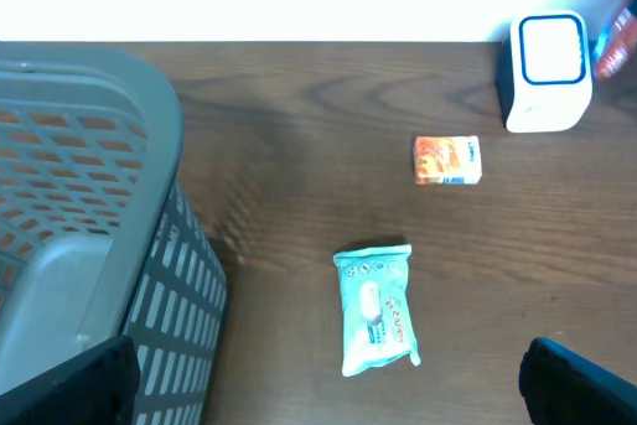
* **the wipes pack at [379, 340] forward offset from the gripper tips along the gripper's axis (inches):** 9
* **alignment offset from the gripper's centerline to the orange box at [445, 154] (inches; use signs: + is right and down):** 6, 3
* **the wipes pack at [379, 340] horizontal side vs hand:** right
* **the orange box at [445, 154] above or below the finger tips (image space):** above
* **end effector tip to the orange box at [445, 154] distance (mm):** 421
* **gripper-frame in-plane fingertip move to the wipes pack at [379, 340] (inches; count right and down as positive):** 2, 8
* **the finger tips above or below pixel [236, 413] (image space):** above
